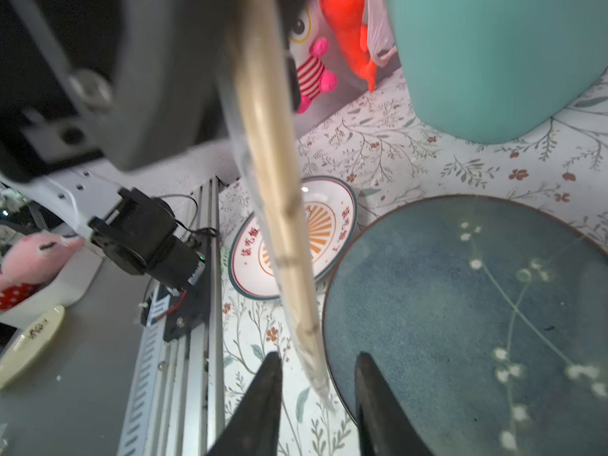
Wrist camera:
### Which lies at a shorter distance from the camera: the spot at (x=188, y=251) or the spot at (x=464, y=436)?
The spot at (x=464, y=436), it seems.

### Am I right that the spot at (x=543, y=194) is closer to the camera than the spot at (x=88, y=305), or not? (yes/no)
yes

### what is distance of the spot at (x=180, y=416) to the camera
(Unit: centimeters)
Looks like 28.6 cm.

